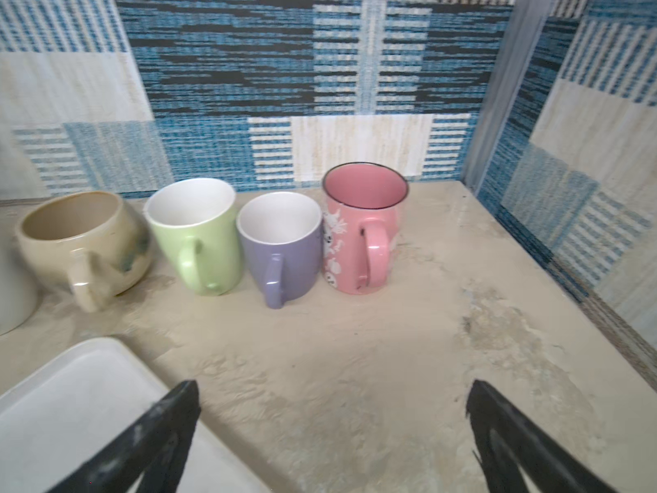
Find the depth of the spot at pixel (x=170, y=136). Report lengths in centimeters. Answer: 45.2 cm.
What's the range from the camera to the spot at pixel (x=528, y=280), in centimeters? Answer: 34.7 cm.
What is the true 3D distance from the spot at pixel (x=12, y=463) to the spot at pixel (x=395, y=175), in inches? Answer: 14.9 in.
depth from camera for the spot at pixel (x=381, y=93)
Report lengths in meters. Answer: 0.456 m.
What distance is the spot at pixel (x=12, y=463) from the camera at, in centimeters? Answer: 20.7 cm.
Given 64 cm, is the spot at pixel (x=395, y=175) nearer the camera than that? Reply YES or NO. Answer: YES.
